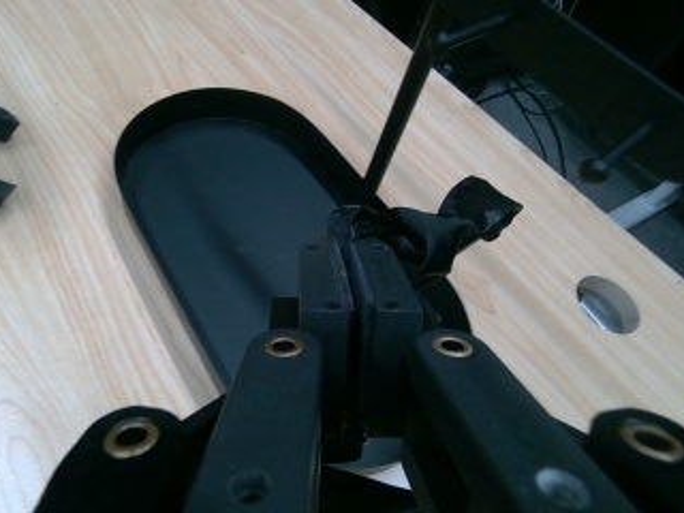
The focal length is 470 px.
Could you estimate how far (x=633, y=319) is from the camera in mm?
366

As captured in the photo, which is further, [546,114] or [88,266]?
[546,114]

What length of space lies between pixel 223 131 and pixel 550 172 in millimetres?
296

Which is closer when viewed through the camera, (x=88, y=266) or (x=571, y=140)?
(x=88, y=266)

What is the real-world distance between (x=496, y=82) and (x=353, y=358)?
1.866m

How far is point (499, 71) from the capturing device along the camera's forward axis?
5.464ft

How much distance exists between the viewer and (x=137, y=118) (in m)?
0.321

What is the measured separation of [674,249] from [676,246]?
0.013 metres

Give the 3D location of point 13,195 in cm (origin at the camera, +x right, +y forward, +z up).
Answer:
(-22.1, 29.3, 4.1)

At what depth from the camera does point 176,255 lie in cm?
29.6

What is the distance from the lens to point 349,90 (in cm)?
44.4

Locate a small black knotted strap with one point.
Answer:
(449, 225)

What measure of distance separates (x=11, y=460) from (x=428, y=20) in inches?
11.39

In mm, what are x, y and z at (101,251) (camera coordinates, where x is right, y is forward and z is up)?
(-155, 286, 3)

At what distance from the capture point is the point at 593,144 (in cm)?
168.8

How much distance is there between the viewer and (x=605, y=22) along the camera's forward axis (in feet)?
4.852

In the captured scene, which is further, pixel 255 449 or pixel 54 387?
pixel 54 387

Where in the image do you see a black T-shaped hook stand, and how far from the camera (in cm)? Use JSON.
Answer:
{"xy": [400, 110], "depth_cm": 25.6}

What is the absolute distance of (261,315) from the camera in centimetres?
28.6
